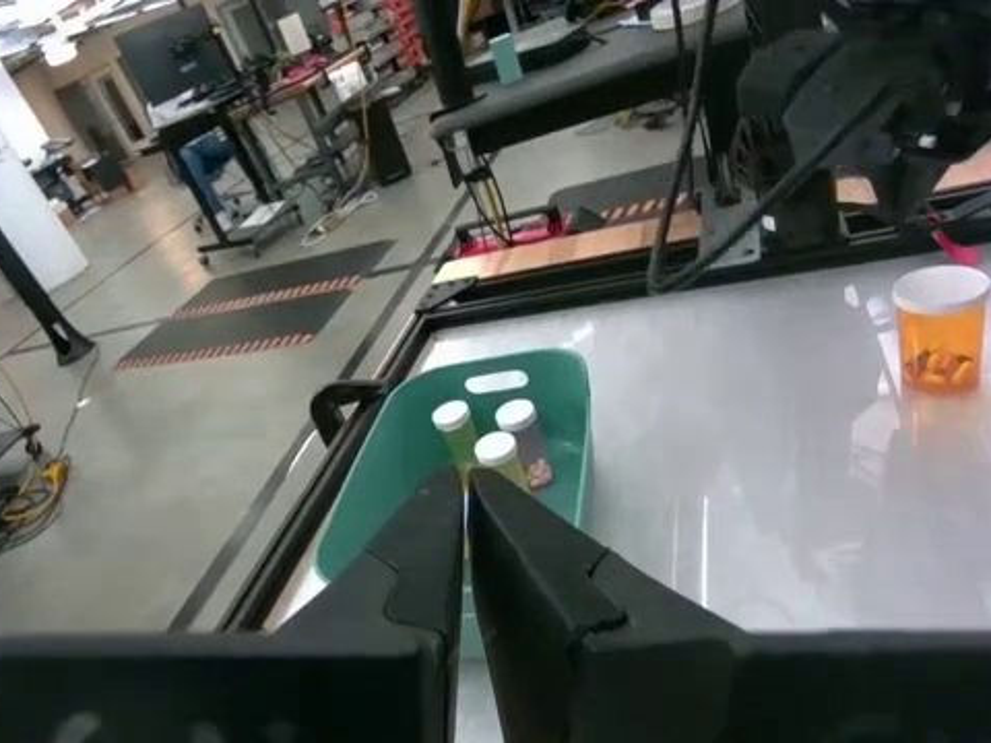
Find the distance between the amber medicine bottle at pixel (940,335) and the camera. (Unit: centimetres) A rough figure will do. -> It's about 39cm away.
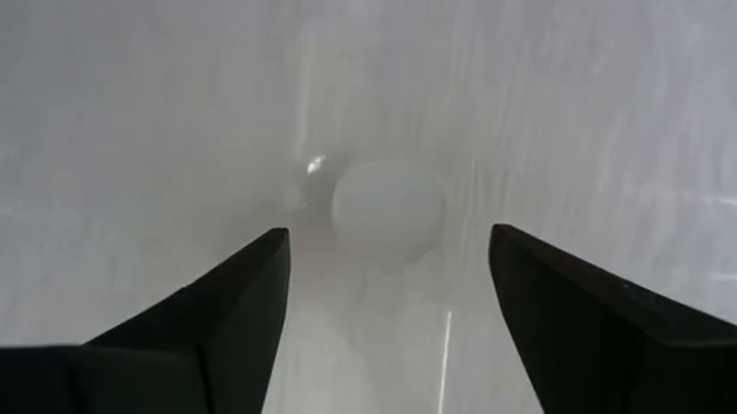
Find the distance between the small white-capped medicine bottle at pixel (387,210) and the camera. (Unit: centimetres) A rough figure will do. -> It's about 14cm away.
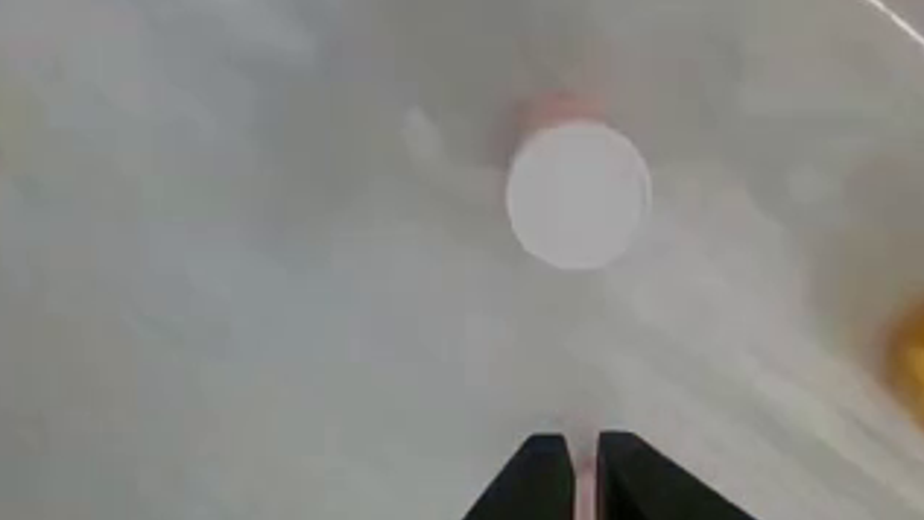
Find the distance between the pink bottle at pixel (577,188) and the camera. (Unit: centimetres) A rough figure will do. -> It's about 16cm away.
